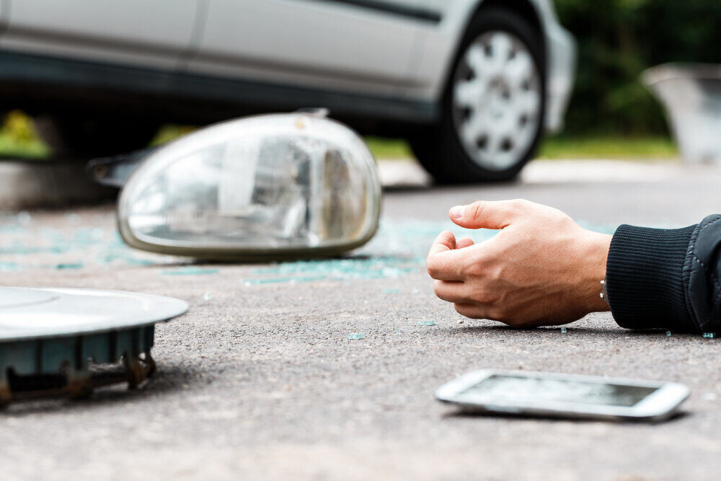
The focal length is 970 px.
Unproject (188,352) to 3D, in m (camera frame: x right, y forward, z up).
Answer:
(-0.25, 1.41, -0.16)

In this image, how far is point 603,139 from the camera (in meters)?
17.8

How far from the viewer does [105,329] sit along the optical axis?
3.53ft

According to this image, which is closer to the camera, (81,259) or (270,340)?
(270,340)

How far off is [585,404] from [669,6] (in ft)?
67.8

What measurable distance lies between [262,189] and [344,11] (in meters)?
1.90

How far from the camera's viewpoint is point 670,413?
3.30 feet

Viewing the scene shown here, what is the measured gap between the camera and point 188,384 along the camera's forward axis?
3.95 feet

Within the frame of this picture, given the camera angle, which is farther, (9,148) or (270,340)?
(9,148)

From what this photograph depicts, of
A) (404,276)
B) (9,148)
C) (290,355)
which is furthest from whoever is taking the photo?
(9,148)

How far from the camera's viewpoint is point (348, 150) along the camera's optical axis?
8.14ft

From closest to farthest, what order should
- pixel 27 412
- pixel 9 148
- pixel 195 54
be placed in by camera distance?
1. pixel 27 412
2. pixel 195 54
3. pixel 9 148

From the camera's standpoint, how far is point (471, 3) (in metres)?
4.84

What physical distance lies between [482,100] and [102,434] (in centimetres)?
416

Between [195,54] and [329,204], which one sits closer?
[329,204]

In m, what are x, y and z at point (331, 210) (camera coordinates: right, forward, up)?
(-0.07, 2.46, 0.08)

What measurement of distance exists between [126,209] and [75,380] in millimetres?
1359

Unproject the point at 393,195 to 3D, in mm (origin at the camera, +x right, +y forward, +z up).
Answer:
(167, 4953, 227)

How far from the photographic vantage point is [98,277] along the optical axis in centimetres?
232

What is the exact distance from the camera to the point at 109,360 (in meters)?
1.11

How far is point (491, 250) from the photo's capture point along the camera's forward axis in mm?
1468

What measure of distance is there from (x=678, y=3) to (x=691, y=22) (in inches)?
19.1

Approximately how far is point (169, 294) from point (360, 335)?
24.9 inches
